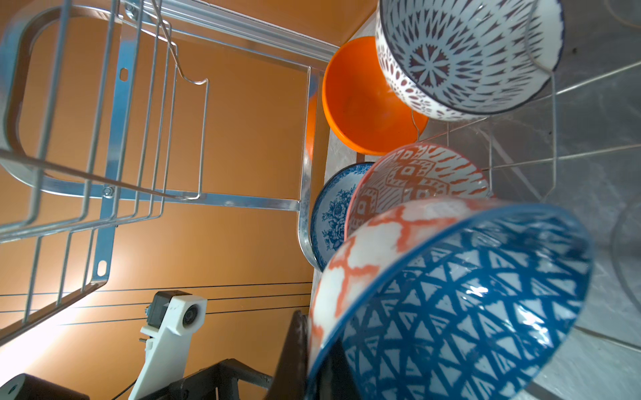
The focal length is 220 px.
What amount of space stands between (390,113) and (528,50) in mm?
114

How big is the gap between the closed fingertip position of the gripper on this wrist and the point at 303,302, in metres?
0.663

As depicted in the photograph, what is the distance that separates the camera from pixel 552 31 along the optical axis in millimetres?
137

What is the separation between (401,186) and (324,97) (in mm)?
105

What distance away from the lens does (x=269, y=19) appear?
0.536 metres

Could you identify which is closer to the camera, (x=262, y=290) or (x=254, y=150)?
(x=254, y=150)

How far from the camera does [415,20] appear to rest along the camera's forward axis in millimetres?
171

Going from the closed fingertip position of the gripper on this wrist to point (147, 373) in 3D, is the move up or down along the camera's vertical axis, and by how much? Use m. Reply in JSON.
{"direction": "down", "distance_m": 0.104}

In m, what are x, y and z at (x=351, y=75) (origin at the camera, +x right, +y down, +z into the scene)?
(0.040, -0.117, 0.236)

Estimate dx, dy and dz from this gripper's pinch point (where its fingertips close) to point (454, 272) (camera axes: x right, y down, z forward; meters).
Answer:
(0.078, -0.010, 0.028)

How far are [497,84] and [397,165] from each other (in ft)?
0.278

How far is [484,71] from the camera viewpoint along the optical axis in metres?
0.166

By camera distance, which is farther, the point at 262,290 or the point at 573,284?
the point at 262,290

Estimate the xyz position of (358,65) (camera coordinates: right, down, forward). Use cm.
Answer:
(4.7, -12.6, 23.6)

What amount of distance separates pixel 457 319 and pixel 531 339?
32 mm

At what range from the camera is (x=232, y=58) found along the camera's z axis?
56.6cm

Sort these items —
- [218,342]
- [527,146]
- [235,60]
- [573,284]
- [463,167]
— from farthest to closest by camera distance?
[218,342]
[235,60]
[527,146]
[463,167]
[573,284]

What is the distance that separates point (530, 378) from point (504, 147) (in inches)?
6.37

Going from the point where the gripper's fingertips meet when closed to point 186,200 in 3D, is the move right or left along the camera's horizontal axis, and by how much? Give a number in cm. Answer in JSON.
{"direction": "left", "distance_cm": 11.7}

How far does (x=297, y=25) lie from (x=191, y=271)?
64.1 cm

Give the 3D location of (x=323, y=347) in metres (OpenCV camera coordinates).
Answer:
(0.003, 0.039, 0.061)

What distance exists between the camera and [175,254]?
574 mm

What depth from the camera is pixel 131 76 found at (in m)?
0.204

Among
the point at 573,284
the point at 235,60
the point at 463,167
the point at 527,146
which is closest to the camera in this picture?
the point at 573,284

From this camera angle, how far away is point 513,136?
191 millimetres

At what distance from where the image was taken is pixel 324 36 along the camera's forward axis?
56.9 centimetres

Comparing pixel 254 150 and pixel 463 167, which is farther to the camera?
pixel 254 150
